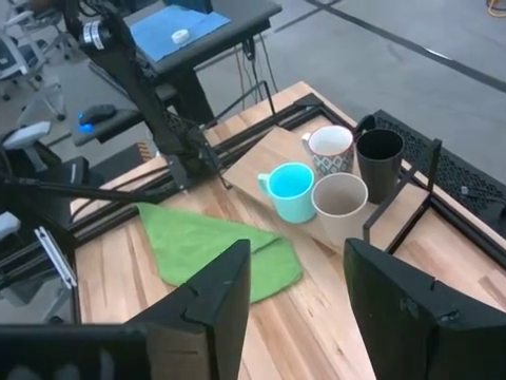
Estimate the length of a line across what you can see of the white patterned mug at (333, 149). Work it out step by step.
Real size ≈ 8.2 cm
Opposite edges: (308, 153), (353, 147)
Size in pixels = √((353 - 308)² + (153 - 147)²) = 45 px
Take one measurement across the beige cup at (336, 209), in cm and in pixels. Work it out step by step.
Real size ≈ 8.4 cm
Opposite edges: (318, 218), (367, 195)
Size in pixels = √((367 - 318)² + (218 - 195)²) = 54 px
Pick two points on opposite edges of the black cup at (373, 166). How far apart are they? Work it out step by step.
Real size ≈ 6.4 cm
Opposite edges: (359, 166), (400, 166)
Size in pixels = 400 - 359 = 41 px
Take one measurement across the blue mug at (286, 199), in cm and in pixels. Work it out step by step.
Real size ≈ 10.8 cm
Opposite edges: (285, 164), (287, 221)
Size in pixels = √((287 - 285)² + (221 - 164)²) = 57 px
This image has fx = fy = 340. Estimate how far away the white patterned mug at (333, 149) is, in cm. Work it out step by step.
Depth = focal length × real size / size in pixels = 340 × 8.2 / 45 = 62.0 cm
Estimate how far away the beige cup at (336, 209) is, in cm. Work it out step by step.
Depth = focal length × real size / size in pixels = 340 × 8.4 / 54 = 52.9 cm
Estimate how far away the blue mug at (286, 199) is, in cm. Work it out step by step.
Depth = focal length × real size / size in pixels = 340 × 10.8 / 57 = 64.4 cm
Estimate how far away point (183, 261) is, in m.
0.726
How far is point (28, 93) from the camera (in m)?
3.479
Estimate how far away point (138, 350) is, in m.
0.036
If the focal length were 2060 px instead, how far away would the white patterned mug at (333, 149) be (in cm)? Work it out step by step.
Depth = focal length × real size / size in pixels = 2060 × 8.2 / 45 = 375.4 cm
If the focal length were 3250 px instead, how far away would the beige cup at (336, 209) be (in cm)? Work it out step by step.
Depth = focal length × real size / size in pixels = 3250 × 8.4 / 54 = 505.6 cm
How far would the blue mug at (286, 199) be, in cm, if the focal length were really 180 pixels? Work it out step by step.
Depth = focal length × real size / size in pixels = 180 × 10.8 / 57 = 34.1 cm
